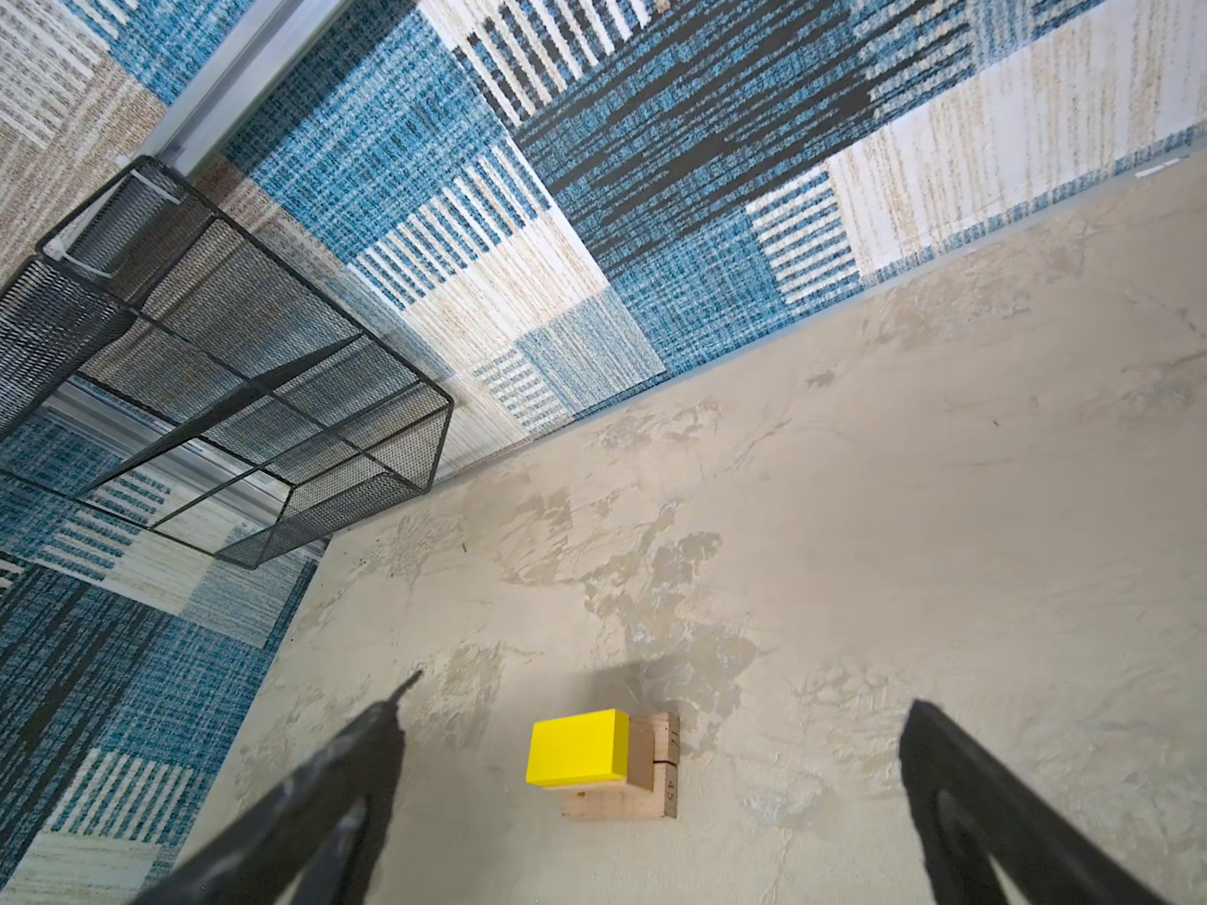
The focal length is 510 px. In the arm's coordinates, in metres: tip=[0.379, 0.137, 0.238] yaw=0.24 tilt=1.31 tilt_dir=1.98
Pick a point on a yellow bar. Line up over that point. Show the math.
Yellow bar: pixel (578, 746)
Where the gripper would land: (907, 888)
Offset right in the image: about -0.143 m
Offset up in the image: about 0.063 m
Image right, in the arm's axes = (cos(yaw), sin(yaw)) = (cos(0.24), sin(0.24)) = (0.971, 0.238)
Image up, in the arm's axes = (-sin(yaw), cos(yaw)) = (-0.238, 0.971)
Move = offset right * image right + offset up * image up = -0.143 * (0.971, 0.238) + 0.063 * (-0.238, 0.971) = (-0.154, 0.027) m
New position = tip + move = (0.379, 0.137) + (-0.154, 0.027) = (0.225, 0.164) m
Distance to move = sqrt((-0.154)^2 + 0.027^2) = 0.156 m
Lined up to begin with (within 0.02 m)? 0.156 >= 0.02, so no
